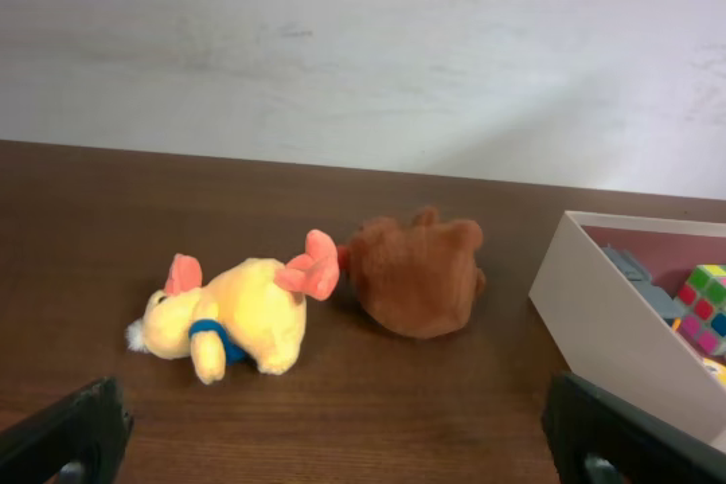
Operator: the brown plush toy, width
[cm] Digits only.
Robot: 9.3
Operator: What's the distance to the brown plush toy from the camera position (cm)? Digits only.
Robot: 32.5
